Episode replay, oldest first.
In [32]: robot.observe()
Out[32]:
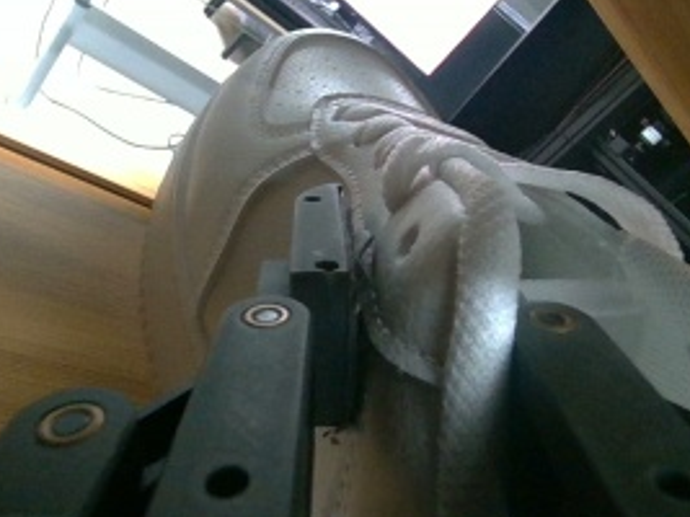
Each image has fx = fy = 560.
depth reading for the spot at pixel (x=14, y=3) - 1.825 m.
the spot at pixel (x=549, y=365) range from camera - 0.070 m.
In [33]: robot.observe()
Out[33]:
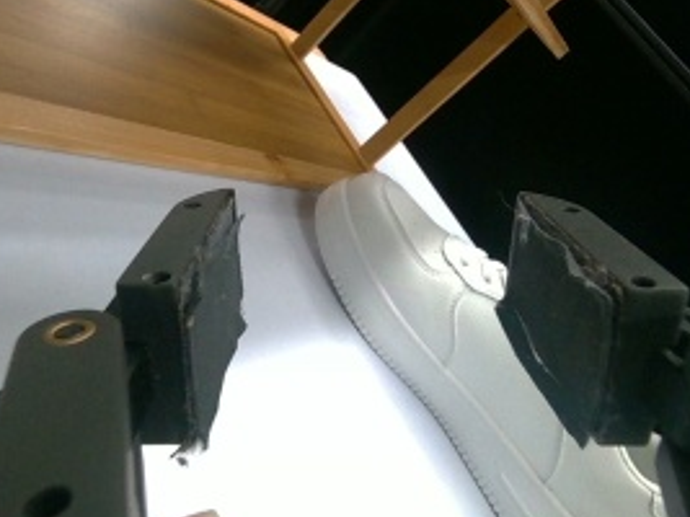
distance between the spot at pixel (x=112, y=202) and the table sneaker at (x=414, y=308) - 0.171 m.
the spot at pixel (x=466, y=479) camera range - 0.328 m.
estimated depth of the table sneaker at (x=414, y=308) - 0.324 m.
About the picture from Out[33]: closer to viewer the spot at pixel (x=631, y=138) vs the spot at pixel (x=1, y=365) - The spot at pixel (x=1, y=365).
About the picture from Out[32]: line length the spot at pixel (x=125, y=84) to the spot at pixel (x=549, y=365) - 2.386 m.
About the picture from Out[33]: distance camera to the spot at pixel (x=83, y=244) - 0.222 m.
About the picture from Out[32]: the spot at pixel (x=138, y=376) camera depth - 0.164 m.
